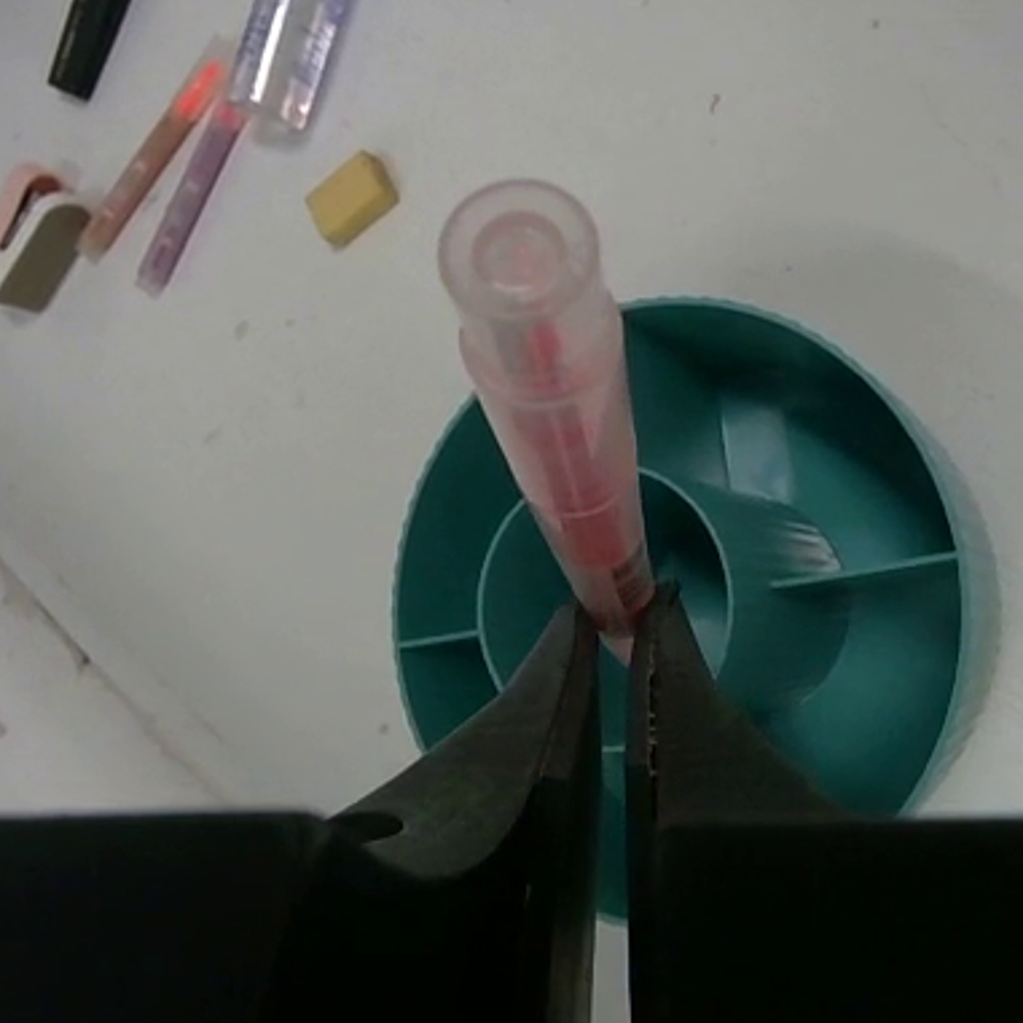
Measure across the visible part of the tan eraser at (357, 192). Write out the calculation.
Actual size ~ 3.6 cm
Edges: (317, 226), (386, 170)
Size in the image = sqrt((386 - 317)**2 + (226 - 170)**2) = 89 px
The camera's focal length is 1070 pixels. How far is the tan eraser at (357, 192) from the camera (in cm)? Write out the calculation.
Depth = focal length * actual size / size in the image = 1070 * 3.6 / 89 = 43.3 cm
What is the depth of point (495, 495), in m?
0.302
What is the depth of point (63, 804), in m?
0.456
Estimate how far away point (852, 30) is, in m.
0.346
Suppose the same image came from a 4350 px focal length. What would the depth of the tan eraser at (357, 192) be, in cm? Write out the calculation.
Depth = focal length * actual size / size in the image = 4350 * 3.6 / 89 = 176.0 cm
